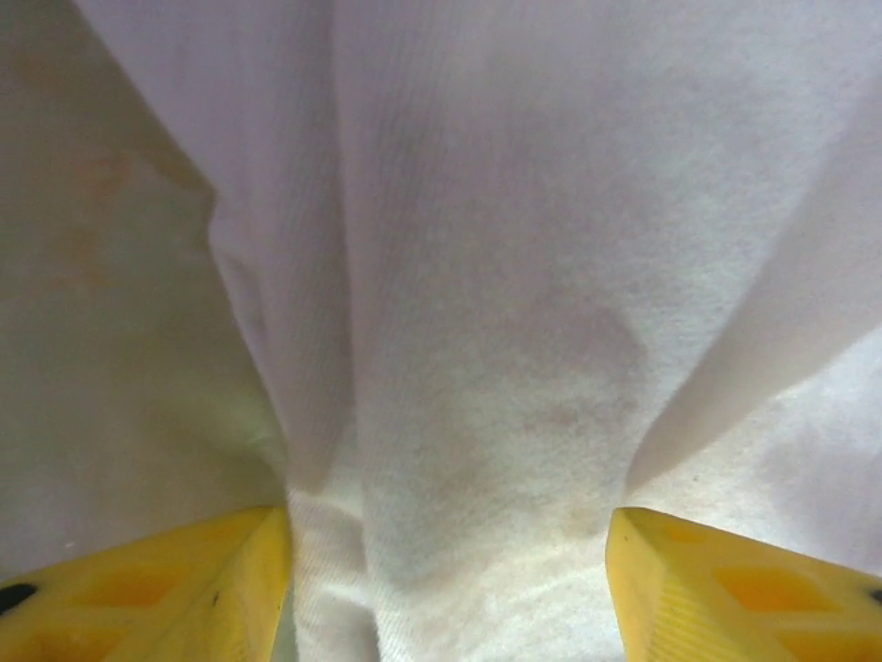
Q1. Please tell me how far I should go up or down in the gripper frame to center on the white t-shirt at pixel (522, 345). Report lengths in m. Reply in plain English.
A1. In the tool frame, the vertical correction needed to align with the white t-shirt at pixel (522, 345) is 0.026 meters up.

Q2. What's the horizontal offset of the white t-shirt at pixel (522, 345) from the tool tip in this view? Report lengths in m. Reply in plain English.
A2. The horizontal offset in the image from the tool tip to the white t-shirt at pixel (522, 345) is 0.012 meters to the right.

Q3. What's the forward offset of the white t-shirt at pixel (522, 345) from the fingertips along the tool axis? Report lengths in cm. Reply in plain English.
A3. Counting only the direction the gripper points, the white t-shirt at pixel (522, 345) is ahead of the jaw tips by 1.0 centimeters.

